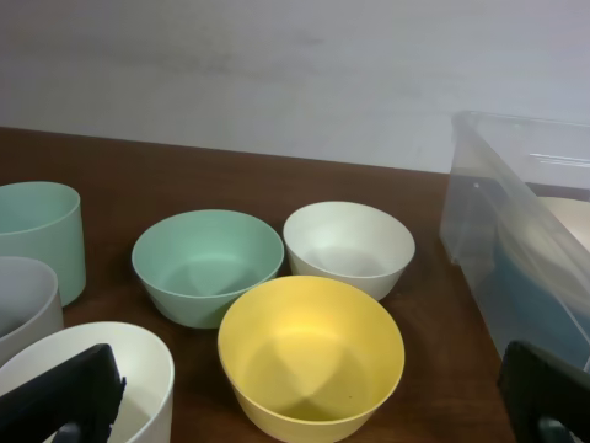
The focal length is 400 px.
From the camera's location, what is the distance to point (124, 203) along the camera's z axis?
1.551 ft

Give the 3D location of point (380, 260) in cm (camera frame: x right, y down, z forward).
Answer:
(8.5, 3.8, 38.9)

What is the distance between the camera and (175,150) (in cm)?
61.1

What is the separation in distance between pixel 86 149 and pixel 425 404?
557 mm

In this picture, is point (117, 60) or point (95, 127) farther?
point (95, 127)

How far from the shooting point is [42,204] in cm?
32.9

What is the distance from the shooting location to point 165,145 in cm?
62.2

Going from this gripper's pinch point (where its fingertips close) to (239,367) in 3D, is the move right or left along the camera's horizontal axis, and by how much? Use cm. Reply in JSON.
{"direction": "left", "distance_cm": 4.1}

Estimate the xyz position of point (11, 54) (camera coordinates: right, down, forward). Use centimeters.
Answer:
(-40.1, -23.6, 58.2)

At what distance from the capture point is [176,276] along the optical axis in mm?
360

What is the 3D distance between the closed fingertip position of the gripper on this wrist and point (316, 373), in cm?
20.0

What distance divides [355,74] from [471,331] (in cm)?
37.6

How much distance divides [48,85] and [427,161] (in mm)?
575

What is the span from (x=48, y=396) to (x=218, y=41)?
1.810 feet

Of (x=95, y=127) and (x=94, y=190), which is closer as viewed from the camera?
(x=94, y=190)

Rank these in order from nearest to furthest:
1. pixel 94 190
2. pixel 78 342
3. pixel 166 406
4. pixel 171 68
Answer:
pixel 166 406
pixel 78 342
pixel 94 190
pixel 171 68

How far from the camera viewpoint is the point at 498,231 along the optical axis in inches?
11.83

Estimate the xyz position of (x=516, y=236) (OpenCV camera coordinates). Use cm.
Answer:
(15.8, 1.1, 27.4)

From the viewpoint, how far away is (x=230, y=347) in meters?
0.262

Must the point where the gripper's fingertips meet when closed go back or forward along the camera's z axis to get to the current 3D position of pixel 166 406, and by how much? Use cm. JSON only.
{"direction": "forward", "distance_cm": 7.6}

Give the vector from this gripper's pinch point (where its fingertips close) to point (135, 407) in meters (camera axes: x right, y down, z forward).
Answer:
(-0.090, 0.067, 0.123)

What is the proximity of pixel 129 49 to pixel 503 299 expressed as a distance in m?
0.557

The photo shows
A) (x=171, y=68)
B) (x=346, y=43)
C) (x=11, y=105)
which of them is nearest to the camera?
(x=346, y=43)

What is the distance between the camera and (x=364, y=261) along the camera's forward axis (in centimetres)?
39.7

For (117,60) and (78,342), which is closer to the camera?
(78,342)

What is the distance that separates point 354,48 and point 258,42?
5.12 inches

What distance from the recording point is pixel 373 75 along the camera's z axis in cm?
55.1
